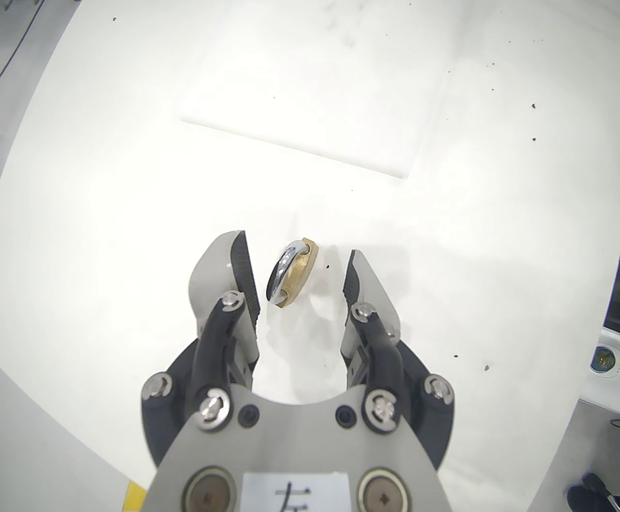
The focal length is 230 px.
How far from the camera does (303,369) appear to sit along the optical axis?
16.7cm

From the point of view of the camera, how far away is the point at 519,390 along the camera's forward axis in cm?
14.3

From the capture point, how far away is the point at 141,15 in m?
0.216

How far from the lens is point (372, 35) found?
0.568ft

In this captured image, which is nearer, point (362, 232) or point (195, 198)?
point (362, 232)

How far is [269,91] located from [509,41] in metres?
0.193

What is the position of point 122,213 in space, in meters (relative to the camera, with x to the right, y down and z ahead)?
(-0.159, -0.038, 0.201)

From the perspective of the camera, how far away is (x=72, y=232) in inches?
8.23

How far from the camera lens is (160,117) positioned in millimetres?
201

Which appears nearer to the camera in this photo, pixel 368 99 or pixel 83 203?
pixel 368 99

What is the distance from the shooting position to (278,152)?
0.180 meters

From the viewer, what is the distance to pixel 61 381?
0.659 ft

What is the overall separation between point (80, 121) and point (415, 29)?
1.059 ft

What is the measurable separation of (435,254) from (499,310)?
0.182ft

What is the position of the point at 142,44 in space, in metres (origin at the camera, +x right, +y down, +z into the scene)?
(-0.159, -0.211, 0.211)

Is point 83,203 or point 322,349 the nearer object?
point 322,349

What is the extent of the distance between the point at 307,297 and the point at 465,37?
0.772ft
